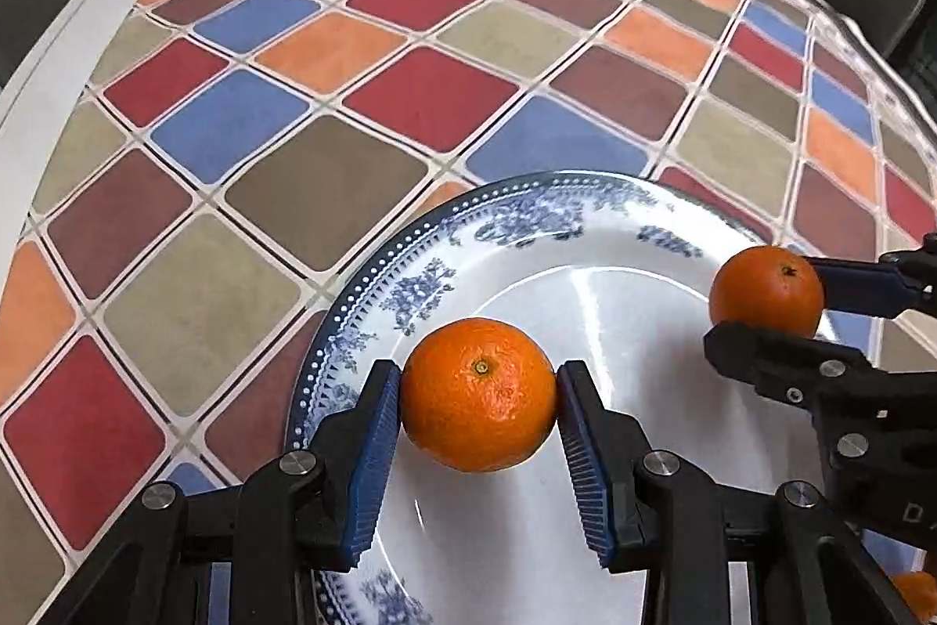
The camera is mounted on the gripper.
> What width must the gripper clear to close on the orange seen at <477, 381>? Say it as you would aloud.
four centimetres
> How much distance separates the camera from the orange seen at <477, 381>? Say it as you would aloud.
ten centimetres
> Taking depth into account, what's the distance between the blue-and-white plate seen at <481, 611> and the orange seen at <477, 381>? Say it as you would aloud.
eight centimetres
